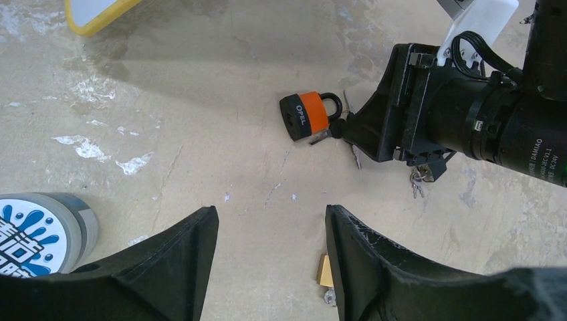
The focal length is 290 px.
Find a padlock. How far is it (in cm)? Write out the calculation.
Position in the image: (303, 113)
Opposite edges: (306, 92), (319, 131)
Span in pixels = sqrt((319 - 306)**2 + (131 - 92)**2) = 41 px
Real span ~ 4.2 cm
Distance from the camera = focal length * real span / span in pixels = 290 * 4.2 / 41 = 29.7 cm
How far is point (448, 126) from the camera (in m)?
0.212
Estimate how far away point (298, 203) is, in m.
0.307
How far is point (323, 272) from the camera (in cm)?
30.0
